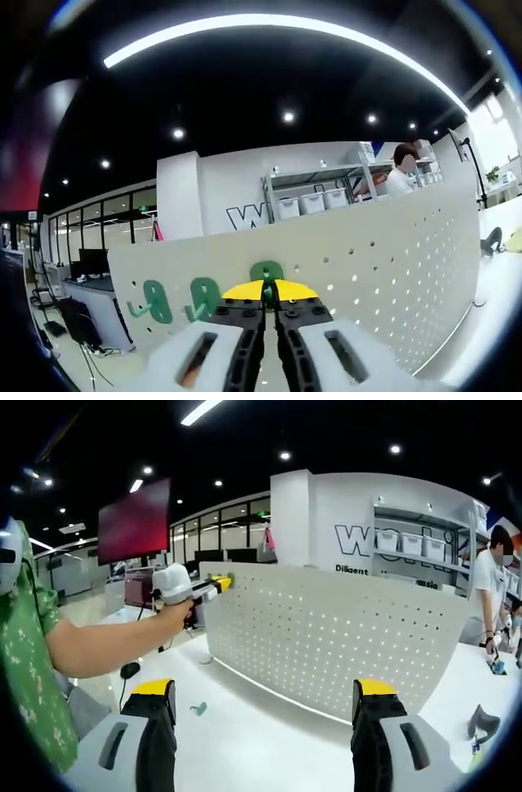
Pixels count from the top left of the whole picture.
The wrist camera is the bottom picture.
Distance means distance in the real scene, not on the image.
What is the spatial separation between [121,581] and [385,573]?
509.9 centimetres

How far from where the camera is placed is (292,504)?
7.864 ft

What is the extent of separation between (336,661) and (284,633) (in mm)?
135

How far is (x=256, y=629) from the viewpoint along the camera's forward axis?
17.61 inches

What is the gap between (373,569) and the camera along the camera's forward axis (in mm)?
2152

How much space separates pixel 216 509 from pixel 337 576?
16.390 feet

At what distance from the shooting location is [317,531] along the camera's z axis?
2554 millimetres

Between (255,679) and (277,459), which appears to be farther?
(277,459)

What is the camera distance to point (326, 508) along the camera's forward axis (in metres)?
2.349

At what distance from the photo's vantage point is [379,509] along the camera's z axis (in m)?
1.488

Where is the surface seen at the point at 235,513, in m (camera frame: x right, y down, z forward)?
(-0.743, -2.289, 4.018)

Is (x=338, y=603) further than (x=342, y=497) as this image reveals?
No

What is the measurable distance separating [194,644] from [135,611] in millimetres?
446

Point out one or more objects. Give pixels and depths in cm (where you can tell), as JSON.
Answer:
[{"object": "dark mouse", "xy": [131, 669], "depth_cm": 47.1}, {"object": "white table", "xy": [261, 743], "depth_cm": 30.2}, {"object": "red screen", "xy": [135, 522], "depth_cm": 57.9}, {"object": "pegboard", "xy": [326, 637], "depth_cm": 32.9}, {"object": "small green hook", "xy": [198, 709], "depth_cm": 37.3}, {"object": "person", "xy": [489, 588]}]

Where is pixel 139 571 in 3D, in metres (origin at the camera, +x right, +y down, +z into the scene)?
(-0.700, -0.174, 0.771)

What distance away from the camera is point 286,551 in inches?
105.29

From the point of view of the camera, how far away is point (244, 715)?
15.25 inches

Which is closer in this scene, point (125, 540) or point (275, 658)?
point (275, 658)
